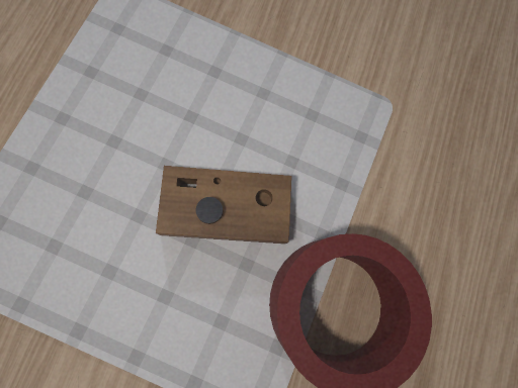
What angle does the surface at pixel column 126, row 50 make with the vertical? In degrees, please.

90

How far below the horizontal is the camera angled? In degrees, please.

78

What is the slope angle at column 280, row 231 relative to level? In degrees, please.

0

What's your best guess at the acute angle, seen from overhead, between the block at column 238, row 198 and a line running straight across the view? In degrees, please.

4

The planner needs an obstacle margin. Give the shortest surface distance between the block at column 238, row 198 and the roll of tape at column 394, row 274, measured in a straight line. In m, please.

0.010

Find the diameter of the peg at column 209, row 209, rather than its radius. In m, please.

0.020

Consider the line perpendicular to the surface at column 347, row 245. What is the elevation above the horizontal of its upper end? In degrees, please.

90

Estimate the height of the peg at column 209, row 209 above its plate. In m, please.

0.006

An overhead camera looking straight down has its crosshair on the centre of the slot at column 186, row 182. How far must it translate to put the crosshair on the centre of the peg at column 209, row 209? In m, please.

0.029

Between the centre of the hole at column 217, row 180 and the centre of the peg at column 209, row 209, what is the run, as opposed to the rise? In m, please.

0.025

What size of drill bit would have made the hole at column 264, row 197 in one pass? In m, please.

0.014

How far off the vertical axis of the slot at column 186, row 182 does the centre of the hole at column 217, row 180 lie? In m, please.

0.023

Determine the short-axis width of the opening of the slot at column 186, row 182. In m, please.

0.007

